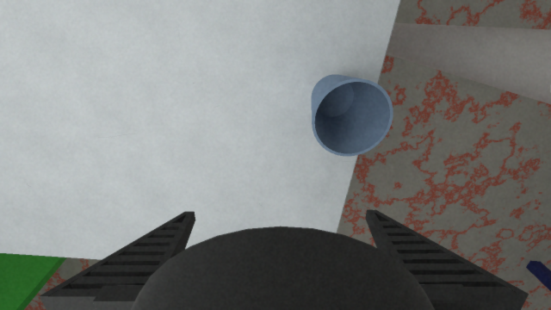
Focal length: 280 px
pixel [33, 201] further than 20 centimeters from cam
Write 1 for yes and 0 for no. 1
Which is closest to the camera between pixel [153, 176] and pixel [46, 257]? pixel [153, 176]
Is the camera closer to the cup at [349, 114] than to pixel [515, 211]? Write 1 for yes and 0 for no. 1
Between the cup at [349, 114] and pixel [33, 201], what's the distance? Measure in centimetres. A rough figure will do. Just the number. 47
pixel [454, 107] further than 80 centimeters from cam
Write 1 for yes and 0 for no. 1
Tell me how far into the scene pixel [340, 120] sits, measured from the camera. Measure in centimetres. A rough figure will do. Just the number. 36
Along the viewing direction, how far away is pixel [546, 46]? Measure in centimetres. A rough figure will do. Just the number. 36
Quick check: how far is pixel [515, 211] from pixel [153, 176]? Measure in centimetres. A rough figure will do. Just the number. 161
